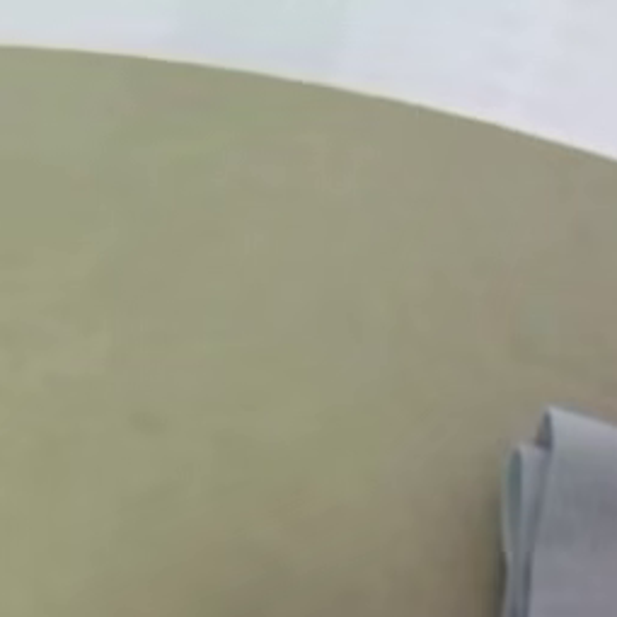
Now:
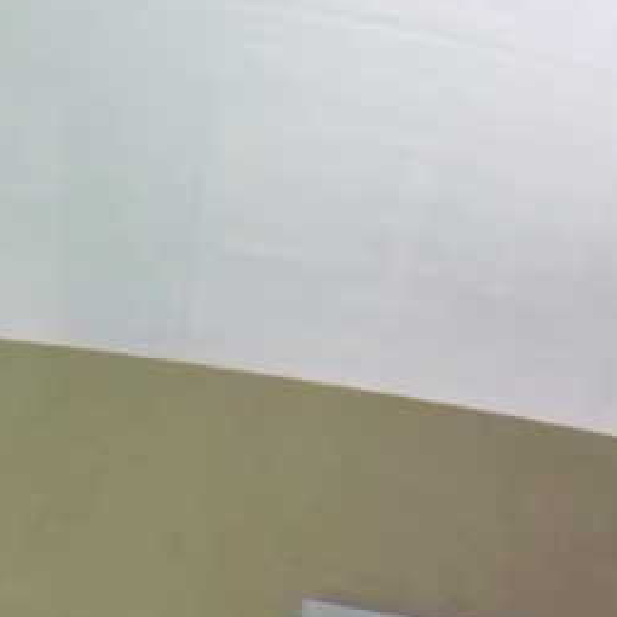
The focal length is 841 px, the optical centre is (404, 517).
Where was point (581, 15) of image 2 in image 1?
out of view
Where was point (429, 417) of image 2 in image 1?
out of view
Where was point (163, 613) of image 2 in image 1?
[318, 413]
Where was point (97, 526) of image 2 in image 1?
[215, 276]
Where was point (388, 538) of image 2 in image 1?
out of view
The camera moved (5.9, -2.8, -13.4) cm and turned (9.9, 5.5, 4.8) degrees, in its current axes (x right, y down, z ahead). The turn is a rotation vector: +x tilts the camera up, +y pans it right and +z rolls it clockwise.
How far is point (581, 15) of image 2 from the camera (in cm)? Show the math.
In image 1: out of view, so can't triangulate
Depth ≈ 36.0 cm
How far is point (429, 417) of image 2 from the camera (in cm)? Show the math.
In image 1: out of view, so can't triangulate
Depth ≈ 48.5 cm
